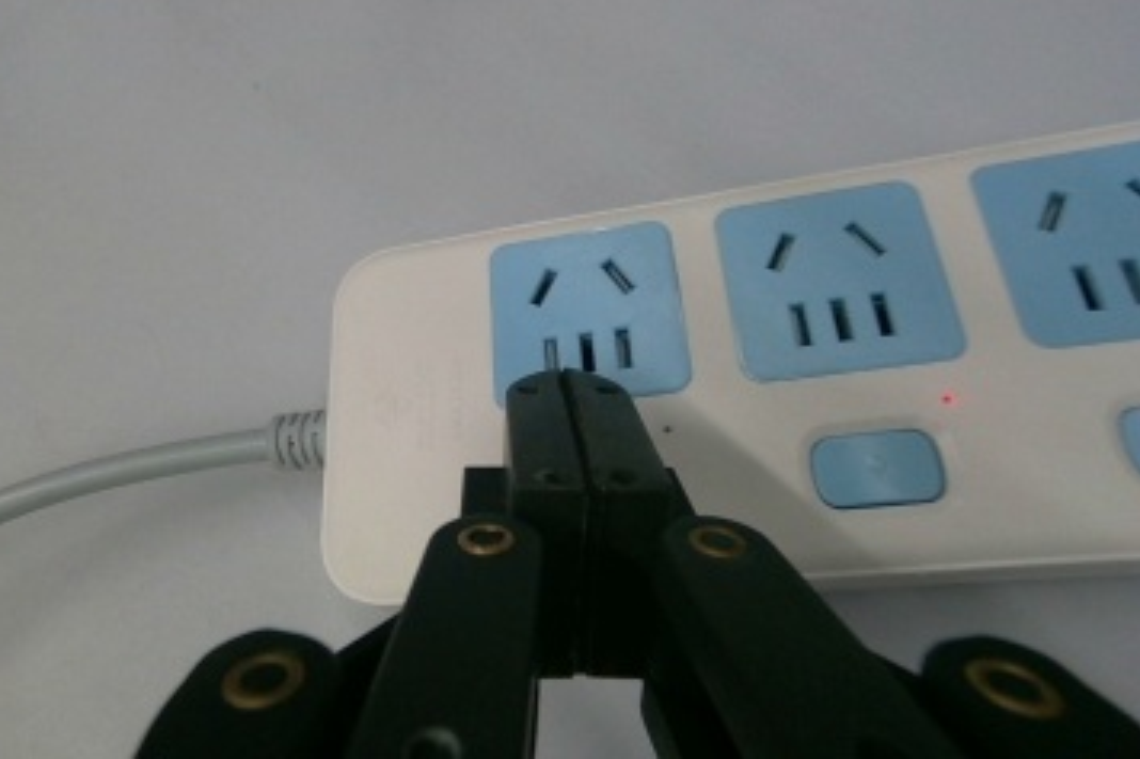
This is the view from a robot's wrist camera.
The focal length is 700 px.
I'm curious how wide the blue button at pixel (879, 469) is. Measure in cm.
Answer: approximately 1.2cm
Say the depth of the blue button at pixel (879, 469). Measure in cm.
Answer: approximately 10.4cm
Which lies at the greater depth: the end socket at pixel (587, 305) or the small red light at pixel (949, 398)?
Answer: the end socket
